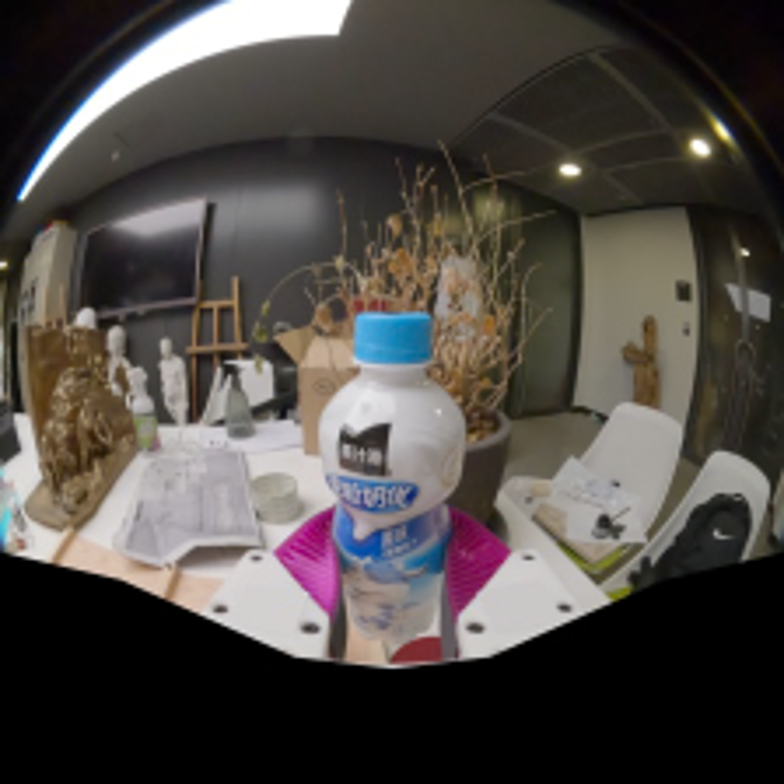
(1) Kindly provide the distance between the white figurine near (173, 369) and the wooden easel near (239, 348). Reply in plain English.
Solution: The distance of the white figurine near (173, 369) from the wooden easel near (239, 348) is about 55.5 cm.
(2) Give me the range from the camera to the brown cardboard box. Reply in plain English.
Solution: From the viewpoint of this photo, the brown cardboard box is 65.6 cm away.
